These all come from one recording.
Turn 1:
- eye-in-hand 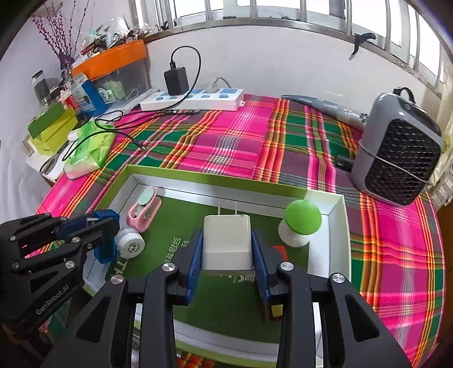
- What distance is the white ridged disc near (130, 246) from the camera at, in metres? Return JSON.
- {"answer_m": 0.135}
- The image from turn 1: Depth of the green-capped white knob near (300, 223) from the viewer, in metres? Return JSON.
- {"answer_m": 0.128}
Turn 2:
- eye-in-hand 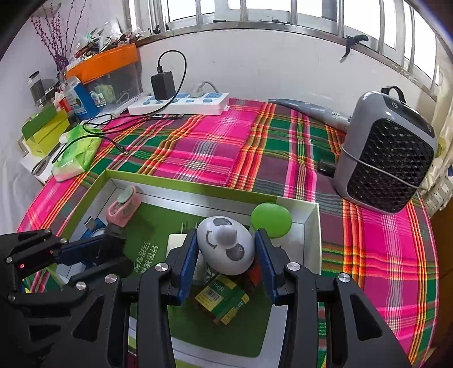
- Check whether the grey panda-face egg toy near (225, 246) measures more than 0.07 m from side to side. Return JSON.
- {"answer": false}
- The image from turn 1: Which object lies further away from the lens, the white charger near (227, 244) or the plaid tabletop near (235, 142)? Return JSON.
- {"answer": "plaid tabletop"}
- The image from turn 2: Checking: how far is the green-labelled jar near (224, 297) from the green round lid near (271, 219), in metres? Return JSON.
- {"answer_m": 0.068}
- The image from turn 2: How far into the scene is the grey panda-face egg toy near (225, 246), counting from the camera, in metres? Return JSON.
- {"answer_m": 0.101}
